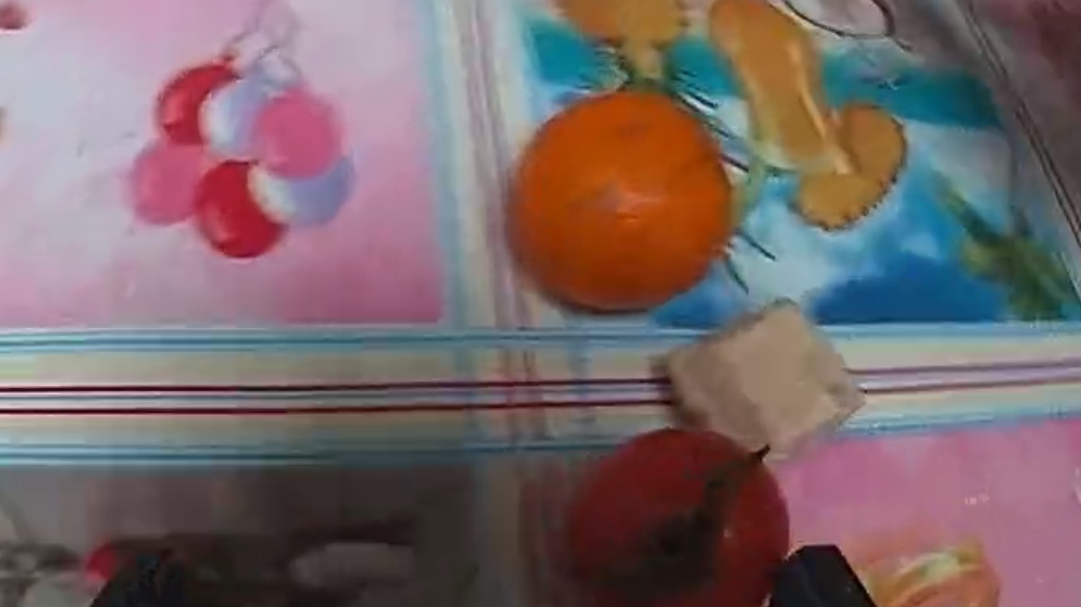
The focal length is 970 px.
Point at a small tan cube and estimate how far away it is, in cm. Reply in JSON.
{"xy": [765, 382], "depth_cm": 13.7}
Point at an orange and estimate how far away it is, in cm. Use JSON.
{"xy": [615, 196], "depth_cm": 14.3}
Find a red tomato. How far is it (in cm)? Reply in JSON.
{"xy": [694, 510], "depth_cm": 12.3}
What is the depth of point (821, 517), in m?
0.150
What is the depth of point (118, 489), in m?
0.135
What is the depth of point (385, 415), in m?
0.148
